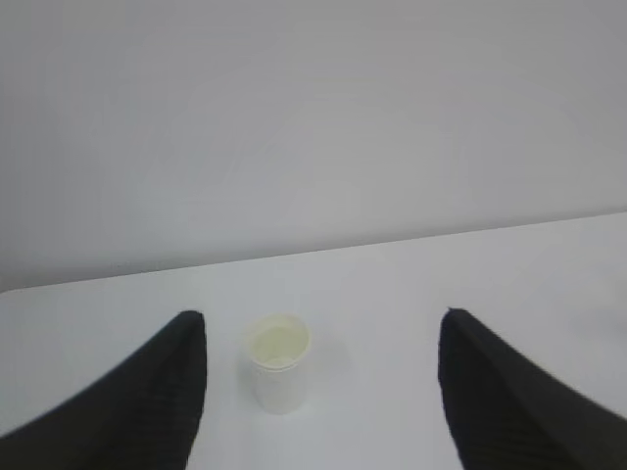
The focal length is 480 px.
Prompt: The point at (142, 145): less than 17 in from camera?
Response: no

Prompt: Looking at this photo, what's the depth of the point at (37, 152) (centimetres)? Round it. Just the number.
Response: 62

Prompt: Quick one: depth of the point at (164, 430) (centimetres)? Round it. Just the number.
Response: 9

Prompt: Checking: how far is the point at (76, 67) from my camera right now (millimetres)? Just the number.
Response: 569

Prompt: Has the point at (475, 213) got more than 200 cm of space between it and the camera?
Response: no

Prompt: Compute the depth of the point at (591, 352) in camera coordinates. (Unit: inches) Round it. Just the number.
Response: 23

